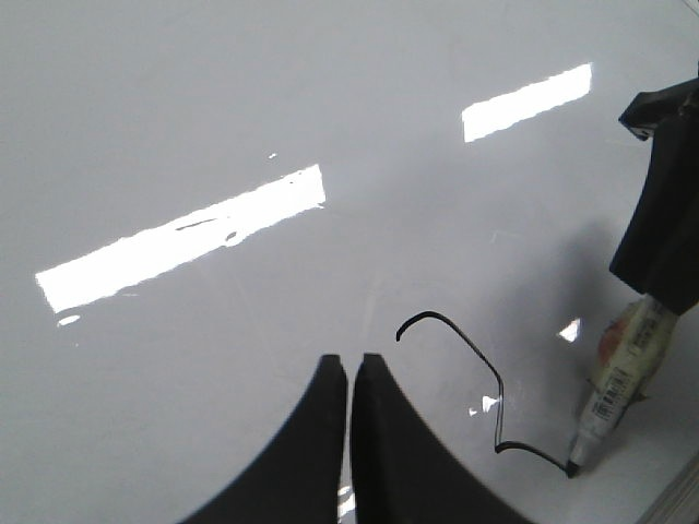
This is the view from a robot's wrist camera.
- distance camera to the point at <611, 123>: 39.8 centimetres
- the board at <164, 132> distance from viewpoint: 26.8 centimetres
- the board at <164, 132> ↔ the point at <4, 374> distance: 12.9 centimetres
